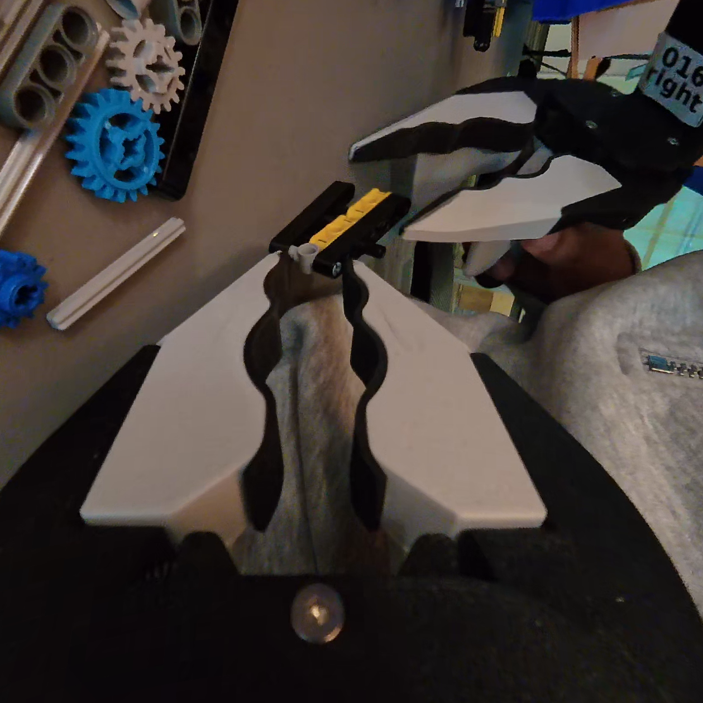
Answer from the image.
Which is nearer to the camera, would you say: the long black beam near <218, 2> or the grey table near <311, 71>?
The long black beam, I think.
